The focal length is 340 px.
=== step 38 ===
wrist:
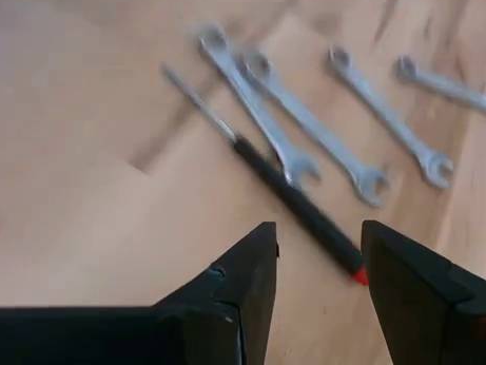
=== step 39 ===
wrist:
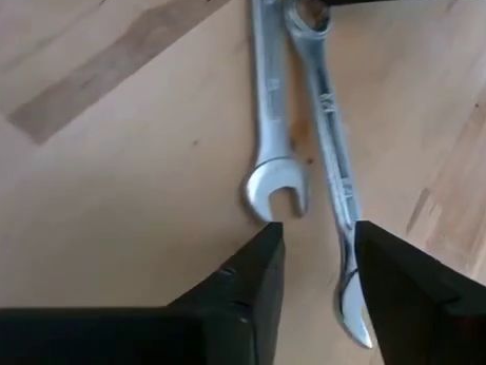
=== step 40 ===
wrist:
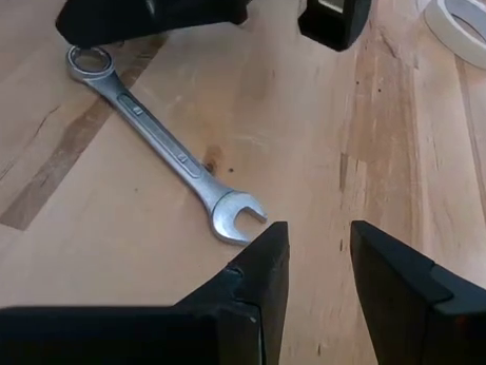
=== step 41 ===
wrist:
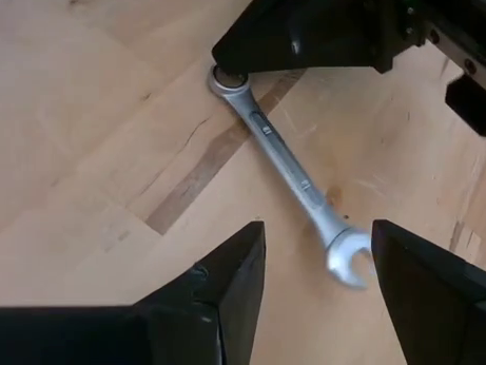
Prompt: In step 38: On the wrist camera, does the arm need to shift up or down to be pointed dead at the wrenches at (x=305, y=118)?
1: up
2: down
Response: 1

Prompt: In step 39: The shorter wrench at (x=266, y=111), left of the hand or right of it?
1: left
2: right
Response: 1

